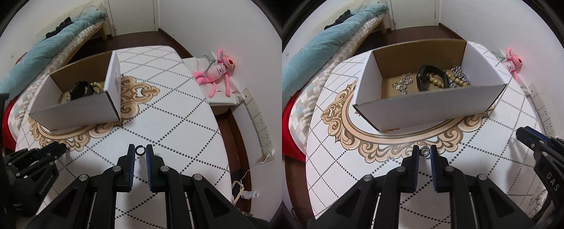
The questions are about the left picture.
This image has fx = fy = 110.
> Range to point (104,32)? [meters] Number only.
1.47
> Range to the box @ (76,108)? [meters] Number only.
0.13
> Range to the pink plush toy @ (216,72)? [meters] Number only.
0.49
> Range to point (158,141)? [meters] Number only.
0.16
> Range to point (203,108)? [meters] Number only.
0.18
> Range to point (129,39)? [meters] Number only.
1.44
